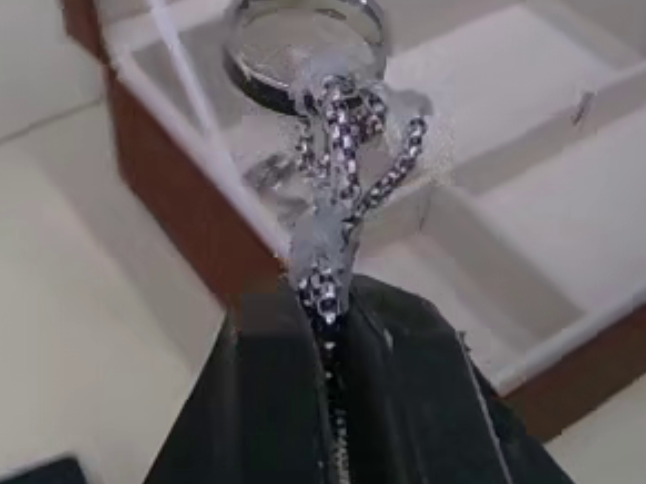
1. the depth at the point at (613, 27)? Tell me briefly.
It's roughly 0.386m from the lens.
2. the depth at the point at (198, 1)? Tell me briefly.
It's roughly 0.316m from the lens.
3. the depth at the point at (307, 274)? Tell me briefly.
It's roughly 0.094m from the lens.
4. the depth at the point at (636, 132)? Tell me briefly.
It's roughly 0.352m from the lens.
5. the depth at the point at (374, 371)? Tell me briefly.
It's roughly 0.077m from the lens.
